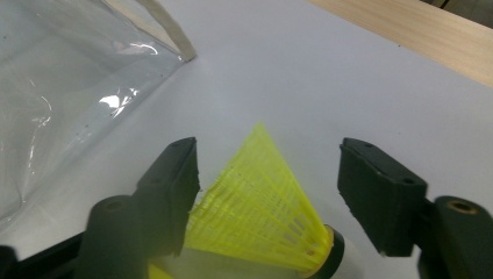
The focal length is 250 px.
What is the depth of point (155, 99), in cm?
17.3
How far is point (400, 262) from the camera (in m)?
0.13
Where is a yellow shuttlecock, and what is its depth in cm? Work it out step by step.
Location: (256, 223)
Endpoints: (217, 180), (326, 262)
Size in pixels = sqrt((326 - 217)^2 + (262 - 180)^2) = 136 px
Physical size ≈ 6.4 cm
Depth = focal length * physical size / size in pixels = 250 * 6.4 / 136 = 11.8 cm
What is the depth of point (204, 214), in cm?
11.7
